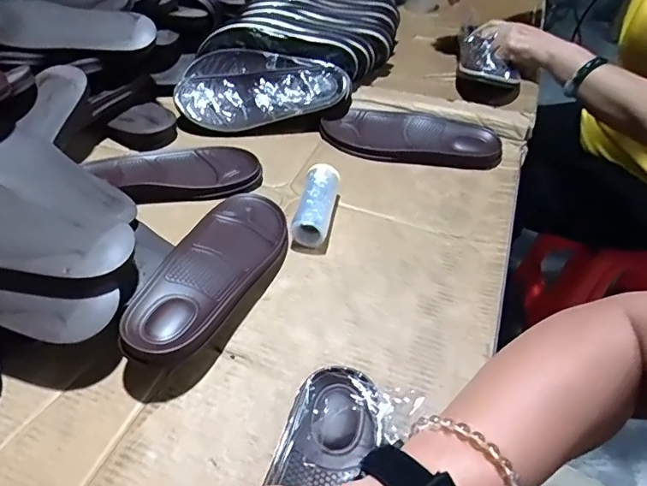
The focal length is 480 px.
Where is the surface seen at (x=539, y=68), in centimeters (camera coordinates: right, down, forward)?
(34.4, -27.7, 76.8)

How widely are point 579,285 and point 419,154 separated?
59.4cm

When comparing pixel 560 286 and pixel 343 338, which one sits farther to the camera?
pixel 560 286

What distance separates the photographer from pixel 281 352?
1.467ft

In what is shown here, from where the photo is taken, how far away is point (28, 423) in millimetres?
402

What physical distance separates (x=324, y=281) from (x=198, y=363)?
5.97 inches

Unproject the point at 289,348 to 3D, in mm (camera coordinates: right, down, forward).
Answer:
(-31, 98, 450)

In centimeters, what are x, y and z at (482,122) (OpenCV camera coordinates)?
(23.3, -17.6, 70.8)

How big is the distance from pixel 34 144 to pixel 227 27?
12.92 inches

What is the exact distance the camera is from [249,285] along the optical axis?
48.3cm

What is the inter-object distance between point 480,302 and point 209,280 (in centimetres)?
27.4

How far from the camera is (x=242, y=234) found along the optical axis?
532mm

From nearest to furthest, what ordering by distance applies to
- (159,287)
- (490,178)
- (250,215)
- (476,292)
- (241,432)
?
(241,432)
(159,287)
(476,292)
(250,215)
(490,178)

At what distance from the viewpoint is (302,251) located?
0.542 meters

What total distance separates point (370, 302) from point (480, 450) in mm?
256

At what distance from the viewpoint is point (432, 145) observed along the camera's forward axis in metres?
0.665

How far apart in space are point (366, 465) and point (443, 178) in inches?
18.42

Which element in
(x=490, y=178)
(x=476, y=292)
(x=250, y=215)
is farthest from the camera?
(x=490, y=178)

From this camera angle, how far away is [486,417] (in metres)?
0.278

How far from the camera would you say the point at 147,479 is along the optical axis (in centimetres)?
36.6

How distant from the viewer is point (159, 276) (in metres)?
0.461

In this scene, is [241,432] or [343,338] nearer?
[241,432]

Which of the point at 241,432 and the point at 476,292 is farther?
the point at 476,292
